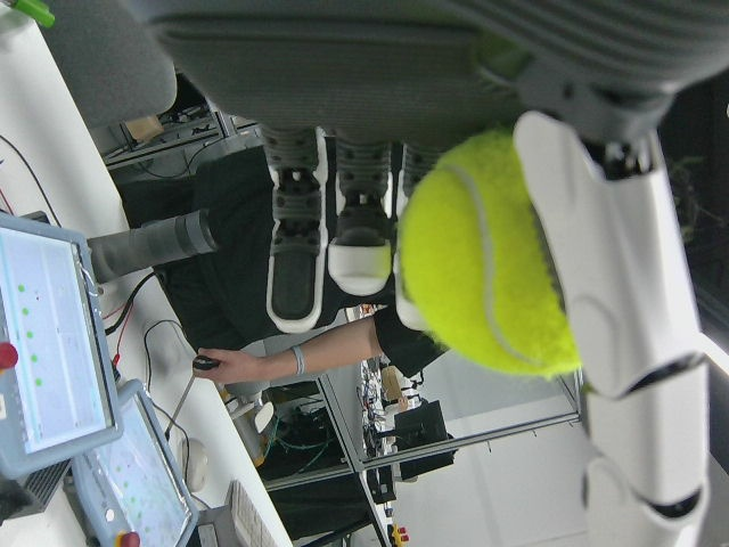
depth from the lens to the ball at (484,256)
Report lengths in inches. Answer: about 4.2 in
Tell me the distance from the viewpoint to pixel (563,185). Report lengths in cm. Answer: about 7.9 cm
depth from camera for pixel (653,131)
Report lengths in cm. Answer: about 7.4 cm
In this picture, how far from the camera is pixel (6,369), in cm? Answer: about 47.6 cm
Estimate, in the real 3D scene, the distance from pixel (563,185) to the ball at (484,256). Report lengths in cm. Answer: about 3.0 cm
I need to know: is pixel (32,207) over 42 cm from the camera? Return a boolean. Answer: true
